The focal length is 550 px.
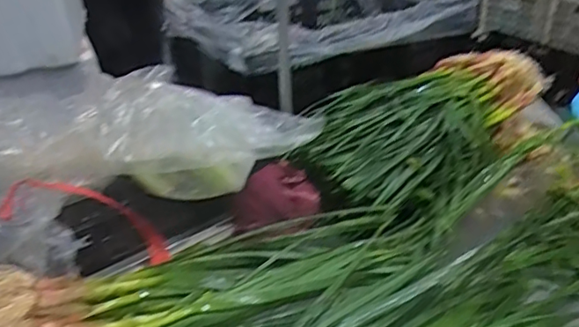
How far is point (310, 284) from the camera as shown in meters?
0.686

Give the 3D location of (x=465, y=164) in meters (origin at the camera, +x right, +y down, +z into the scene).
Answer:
(0.313, 0.002, 0.982)

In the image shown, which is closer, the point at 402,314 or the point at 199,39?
the point at 402,314

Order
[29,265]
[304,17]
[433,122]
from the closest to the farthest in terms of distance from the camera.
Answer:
[29,265], [433,122], [304,17]

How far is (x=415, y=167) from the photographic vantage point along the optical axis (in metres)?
0.926

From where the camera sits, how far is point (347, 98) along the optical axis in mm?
1013

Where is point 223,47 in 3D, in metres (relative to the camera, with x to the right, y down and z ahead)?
(-0.130, -0.230, 1.095)

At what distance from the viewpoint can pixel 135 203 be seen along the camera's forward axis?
871 mm

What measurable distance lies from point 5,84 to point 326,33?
97.0 cm

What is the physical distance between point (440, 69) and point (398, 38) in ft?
0.354

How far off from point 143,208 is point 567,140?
0.704 m

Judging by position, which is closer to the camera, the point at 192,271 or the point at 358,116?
the point at 192,271

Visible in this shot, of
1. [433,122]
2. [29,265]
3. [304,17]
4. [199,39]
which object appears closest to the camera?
[29,265]

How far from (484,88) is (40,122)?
0.821 meters

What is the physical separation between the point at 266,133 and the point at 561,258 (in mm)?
483

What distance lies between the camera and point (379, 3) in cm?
157.4

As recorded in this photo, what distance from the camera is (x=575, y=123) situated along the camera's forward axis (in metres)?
0.937

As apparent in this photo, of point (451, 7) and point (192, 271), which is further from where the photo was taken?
point (451, 7)

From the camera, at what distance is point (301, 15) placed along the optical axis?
1.514m

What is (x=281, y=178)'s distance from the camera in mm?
942

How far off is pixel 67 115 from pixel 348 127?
1.599 ft

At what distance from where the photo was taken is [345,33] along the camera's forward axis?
110.2cm

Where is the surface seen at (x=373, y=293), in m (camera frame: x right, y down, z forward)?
(0.106, 0.164, 0.695)
